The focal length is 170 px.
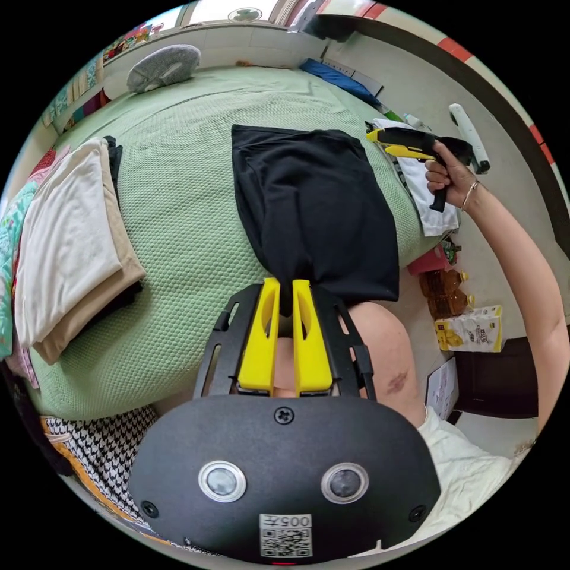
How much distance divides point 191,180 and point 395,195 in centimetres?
53.2

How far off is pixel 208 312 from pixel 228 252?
0.104 meters

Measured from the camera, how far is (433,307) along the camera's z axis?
1112 mm

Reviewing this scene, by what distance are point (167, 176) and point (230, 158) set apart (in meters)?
0.141

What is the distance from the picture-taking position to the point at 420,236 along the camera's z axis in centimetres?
41.9

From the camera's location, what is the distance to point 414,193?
1.261 ft

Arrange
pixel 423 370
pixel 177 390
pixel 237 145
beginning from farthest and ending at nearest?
1. pixel 423 370
2. pixel 237 145
3. pixel 177 390

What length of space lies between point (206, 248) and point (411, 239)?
52.3 cm

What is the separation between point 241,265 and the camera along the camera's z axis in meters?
0.265

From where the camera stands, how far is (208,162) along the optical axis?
0.893 ft

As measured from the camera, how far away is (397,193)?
397mm

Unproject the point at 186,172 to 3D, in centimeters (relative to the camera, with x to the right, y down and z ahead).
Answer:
(-21.0, -23.8, 25.6)

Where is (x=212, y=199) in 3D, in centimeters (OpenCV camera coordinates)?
(-14.2, -16.5, 26.6)

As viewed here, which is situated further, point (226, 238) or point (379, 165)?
point (379, 165)

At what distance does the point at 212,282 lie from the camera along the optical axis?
0.251 metres

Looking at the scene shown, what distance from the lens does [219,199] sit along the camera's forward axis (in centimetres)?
26.9

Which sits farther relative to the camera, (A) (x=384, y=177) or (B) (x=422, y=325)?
(B) (x=422, y=325)

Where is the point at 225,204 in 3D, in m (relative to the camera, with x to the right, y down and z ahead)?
(-0.115, -0.153, 0.272)

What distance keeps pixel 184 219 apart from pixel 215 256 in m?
0.096

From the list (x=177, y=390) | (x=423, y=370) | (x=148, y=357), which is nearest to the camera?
(x=148, y=357)

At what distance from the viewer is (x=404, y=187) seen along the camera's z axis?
41.2 centimetres

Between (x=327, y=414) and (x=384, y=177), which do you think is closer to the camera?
(x=327, y=414)

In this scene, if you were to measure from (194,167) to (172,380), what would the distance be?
421 millimetres
